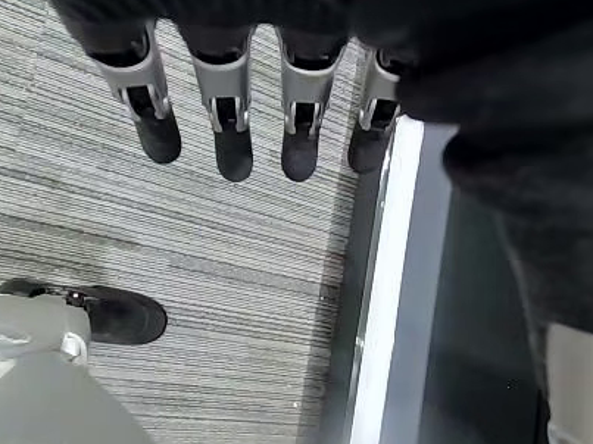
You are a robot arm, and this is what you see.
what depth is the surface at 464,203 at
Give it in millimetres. 586 millimetres
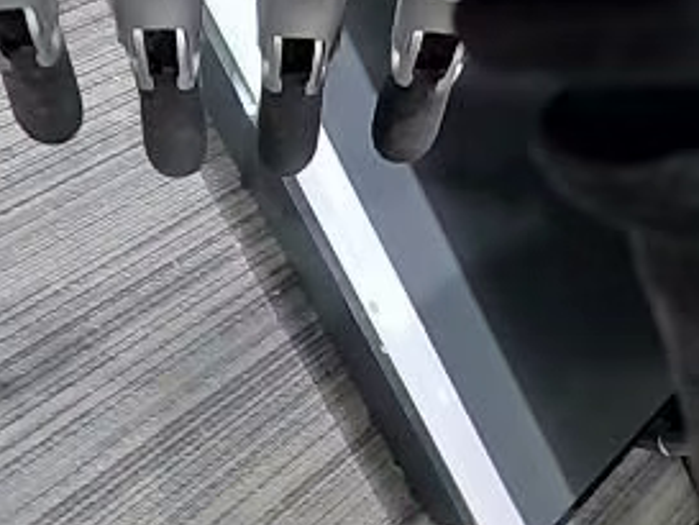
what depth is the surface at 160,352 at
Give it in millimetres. 605 millimetres
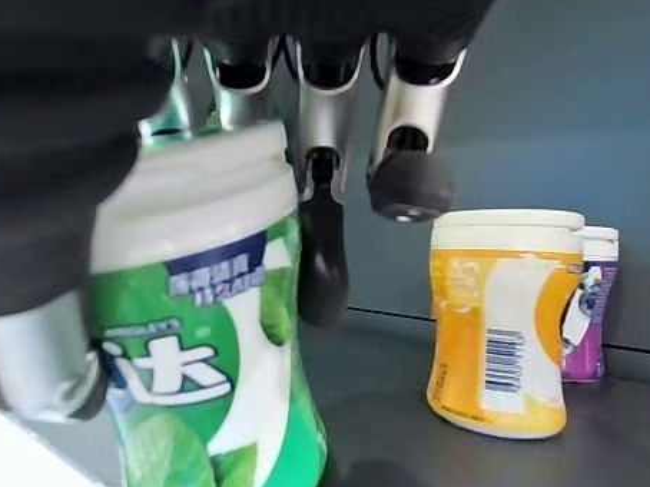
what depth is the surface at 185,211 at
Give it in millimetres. 80 millimetres
